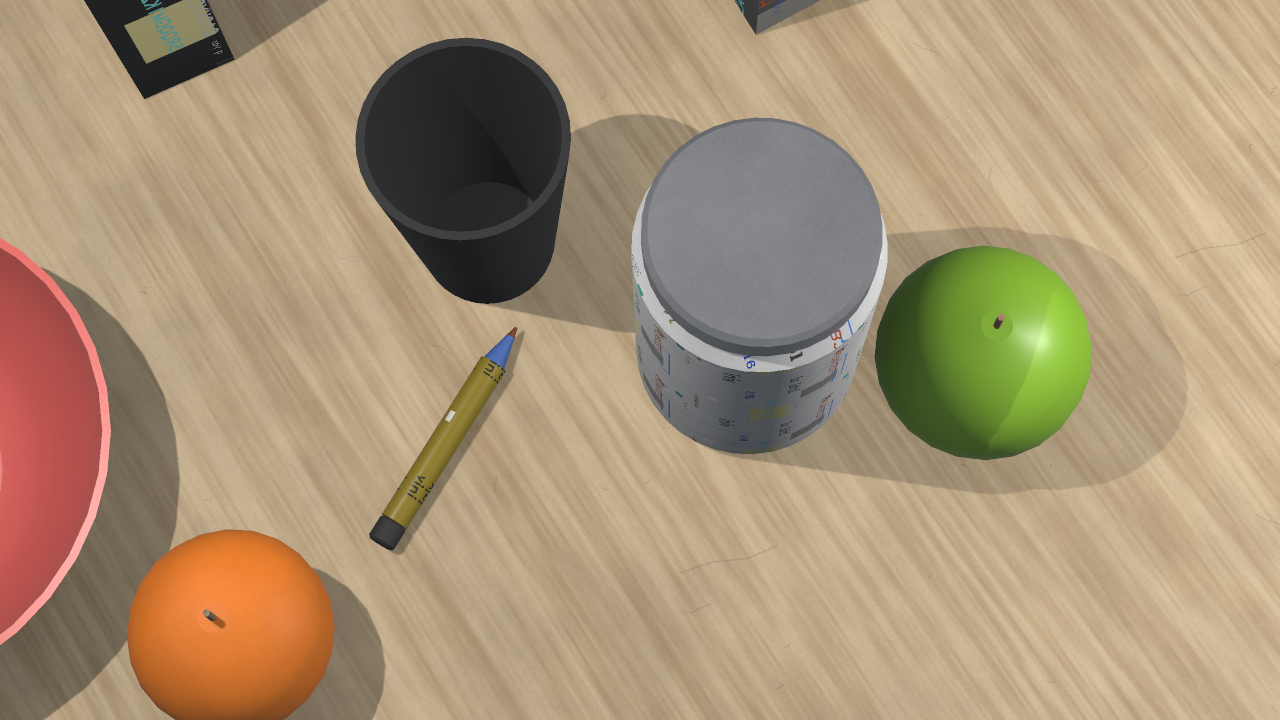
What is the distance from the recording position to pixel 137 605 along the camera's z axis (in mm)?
749

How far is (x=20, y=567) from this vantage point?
0.792 m

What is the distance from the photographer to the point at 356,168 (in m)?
0.847

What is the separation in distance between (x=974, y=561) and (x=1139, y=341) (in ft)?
0.350

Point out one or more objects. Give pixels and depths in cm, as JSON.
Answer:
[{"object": "jar", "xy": [755, 283], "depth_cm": 68.2}, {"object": "cup", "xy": [469, 163], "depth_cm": 82.4}]

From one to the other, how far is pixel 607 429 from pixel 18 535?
0.221 meters

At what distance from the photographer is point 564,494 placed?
2.664 ft

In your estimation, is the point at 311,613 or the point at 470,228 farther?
the point at 470,228

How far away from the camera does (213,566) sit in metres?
0.743

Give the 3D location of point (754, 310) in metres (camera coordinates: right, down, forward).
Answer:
(0.036, -0.015, 0.680)

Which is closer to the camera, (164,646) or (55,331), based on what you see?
(164,646)

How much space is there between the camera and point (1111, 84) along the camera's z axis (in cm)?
85.3

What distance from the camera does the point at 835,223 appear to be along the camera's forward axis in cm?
68.7

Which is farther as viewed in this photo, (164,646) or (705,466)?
(705,466)

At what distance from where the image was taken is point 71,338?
2.580 feet

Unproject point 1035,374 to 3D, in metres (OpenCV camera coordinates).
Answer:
(0.137, 0.005, 0.753)

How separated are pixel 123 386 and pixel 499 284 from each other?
0.151 meters

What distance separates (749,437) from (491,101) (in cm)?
15.2
